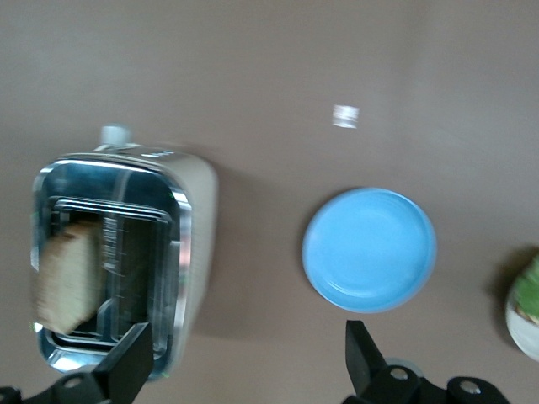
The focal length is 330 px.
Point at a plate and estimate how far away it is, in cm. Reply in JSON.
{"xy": [369, 252], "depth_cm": 51.6}
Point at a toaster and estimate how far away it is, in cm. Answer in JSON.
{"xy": [150, 197], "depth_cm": 31.0}
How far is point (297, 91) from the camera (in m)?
0.466
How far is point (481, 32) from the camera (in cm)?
45.3
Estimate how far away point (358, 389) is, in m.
0.125
